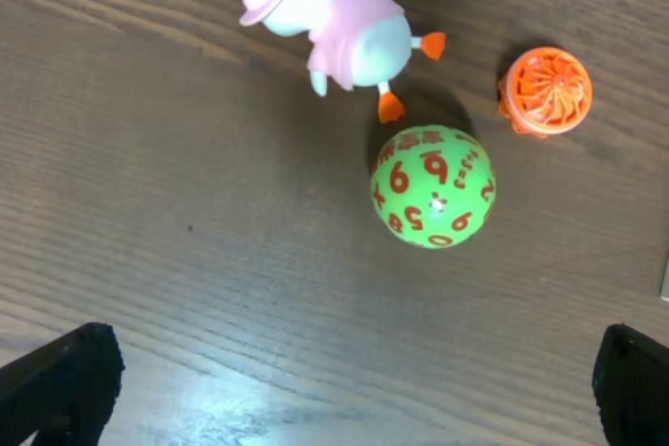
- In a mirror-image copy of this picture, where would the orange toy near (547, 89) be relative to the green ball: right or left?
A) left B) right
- A
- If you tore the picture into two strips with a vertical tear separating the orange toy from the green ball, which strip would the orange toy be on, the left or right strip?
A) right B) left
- A
